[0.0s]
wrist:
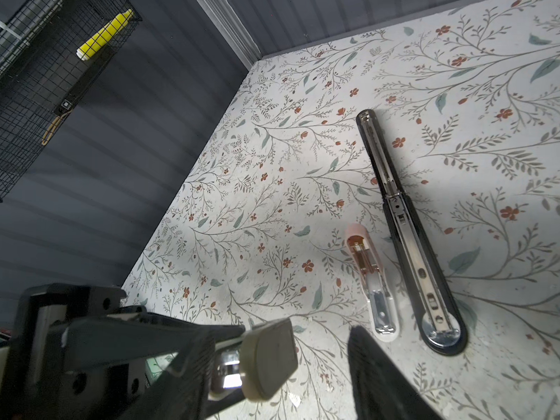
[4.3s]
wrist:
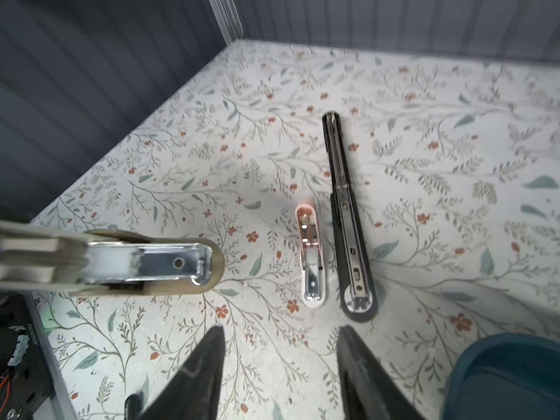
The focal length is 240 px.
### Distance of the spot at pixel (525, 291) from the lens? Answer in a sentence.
The spot at pixel (525, 291) is at a depth of 8.7 in.

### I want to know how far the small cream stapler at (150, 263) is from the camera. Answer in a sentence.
The small cream stapler at (150, 263) lies at roughly 4.3 in from the camera.

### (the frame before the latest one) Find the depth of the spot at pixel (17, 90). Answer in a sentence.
Seen from the camera, the spot at pixel (17, 90) lies at a depth of 16.9 in.

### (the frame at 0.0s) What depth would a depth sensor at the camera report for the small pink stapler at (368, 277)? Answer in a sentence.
Seen from the camera, the small pink stapler at (368, 277) lies at a depth of 9.7 in.

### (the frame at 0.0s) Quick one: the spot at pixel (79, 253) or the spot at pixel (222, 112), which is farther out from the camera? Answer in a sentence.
Between the spot at pixel (222, 112) and the spot at pixel (79, 253), the object deeper in the scene is the spot at pixel (222, 112).

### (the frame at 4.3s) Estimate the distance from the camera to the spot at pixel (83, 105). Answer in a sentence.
Relative to the camera, the spot at pixel (83, 105) sits at a depth of 20.7 in.

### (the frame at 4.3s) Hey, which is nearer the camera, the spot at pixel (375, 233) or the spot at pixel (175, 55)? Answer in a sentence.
In the depth comparison of the spot at pixel (375, 233) and the spot at pixel (175, 55), the closer one is the spot at pixel (375, 233).

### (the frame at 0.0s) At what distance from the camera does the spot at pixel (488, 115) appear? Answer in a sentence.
Relative to the camera, the spot at pixel (488, 115) sits at a depth of 10.6 in.

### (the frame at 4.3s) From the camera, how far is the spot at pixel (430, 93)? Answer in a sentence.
The camera sees the spot at pixel (430, 93) at a depth of 14.9 in.

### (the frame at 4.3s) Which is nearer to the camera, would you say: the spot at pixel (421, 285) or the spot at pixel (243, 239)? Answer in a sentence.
Checking the spot at pixel (421, 285) against the spot at pixel (243, 239), the one with less depth is the spot at pixel (421, 285).

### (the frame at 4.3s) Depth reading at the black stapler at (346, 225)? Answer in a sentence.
The black stapler at (346, 225) is at a depth of 10.8 in.

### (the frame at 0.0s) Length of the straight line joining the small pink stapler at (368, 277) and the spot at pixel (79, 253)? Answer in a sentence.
The estimated distance from the spot at pixel (79, 253) to the small pink stapler at (368, 277) is 25.5 in.

